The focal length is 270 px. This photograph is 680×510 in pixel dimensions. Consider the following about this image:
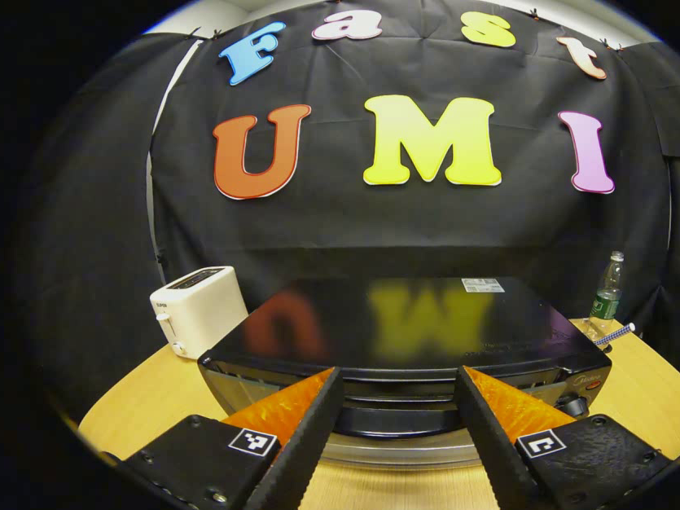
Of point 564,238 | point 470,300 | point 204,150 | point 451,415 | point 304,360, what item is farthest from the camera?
point 204,150

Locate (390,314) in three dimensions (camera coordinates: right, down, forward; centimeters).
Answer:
(4.3, 5.9, 21.8)

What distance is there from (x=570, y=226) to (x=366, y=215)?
0.517 metres

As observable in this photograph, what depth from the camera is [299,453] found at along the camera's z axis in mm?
69

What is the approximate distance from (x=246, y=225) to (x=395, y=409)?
628mm

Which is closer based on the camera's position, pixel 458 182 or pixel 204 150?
pixel 458 182

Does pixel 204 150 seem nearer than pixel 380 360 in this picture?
No

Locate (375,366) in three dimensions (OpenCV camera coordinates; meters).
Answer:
(0.019, 0.078, 0.147)

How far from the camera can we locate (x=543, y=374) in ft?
0.355

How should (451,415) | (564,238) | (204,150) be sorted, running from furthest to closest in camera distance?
1. (204,150)
2. (564,238)
3. (451,415)

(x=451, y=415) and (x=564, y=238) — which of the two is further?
(x=564, y=238)

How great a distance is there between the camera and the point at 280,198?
0.626 meters

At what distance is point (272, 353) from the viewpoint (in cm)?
17.3

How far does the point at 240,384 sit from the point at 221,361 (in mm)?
24

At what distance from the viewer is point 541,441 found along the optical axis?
4.2cm

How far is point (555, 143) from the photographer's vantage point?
431 mm

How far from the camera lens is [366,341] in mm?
178

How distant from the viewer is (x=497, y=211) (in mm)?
506

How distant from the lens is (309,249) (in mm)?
630

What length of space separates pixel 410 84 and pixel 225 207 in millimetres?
600

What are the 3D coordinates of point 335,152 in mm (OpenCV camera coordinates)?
(-22, -275, 580)

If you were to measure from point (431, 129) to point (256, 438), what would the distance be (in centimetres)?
65.2

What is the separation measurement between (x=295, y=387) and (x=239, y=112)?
2.607ft
